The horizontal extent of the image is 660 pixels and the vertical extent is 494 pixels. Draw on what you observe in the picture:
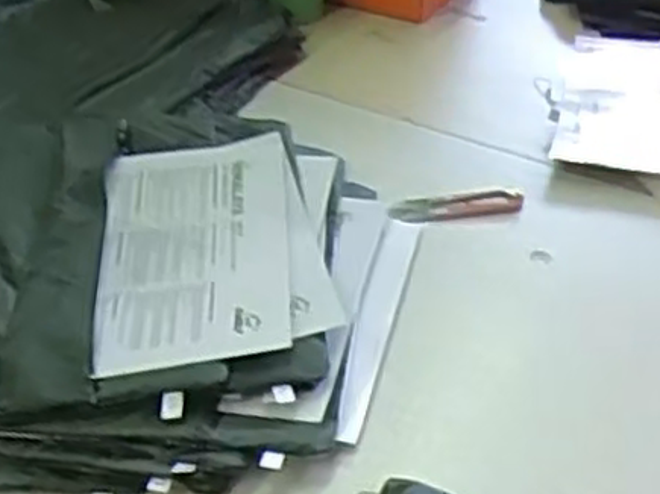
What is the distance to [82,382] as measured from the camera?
0.58m

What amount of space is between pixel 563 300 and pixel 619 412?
0.10 m

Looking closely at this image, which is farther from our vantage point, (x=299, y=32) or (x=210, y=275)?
(x=299, y=32)

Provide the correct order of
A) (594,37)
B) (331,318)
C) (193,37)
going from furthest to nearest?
(594,37) → (193,37) → (331,318)

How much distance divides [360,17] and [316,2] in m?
0.05

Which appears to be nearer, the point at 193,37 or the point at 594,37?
the point at 193,37

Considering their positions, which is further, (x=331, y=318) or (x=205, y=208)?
(x=205, y=208)

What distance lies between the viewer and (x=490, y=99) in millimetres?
866

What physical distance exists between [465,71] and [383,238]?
10.02 inches

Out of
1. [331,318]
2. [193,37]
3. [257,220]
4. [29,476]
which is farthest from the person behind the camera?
[193,37]

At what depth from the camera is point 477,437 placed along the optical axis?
1.887 ft

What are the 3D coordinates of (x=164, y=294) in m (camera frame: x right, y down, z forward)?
(-0.101, 0.029, 0.637)

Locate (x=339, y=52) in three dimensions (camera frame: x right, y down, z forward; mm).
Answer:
(8, -178, 927)

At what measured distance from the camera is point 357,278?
660 mm

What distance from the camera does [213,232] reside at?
2.229 ft

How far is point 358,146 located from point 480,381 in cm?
27.0

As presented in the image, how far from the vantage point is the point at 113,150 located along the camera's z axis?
0.72 meters

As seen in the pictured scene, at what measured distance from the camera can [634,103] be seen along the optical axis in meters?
0.91

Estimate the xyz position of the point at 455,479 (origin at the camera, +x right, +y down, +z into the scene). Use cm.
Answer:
(6.8, 12.5, 54.5)

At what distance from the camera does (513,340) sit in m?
0.64

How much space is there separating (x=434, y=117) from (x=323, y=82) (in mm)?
111

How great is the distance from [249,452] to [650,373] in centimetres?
25.3

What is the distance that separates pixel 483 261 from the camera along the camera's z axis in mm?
700
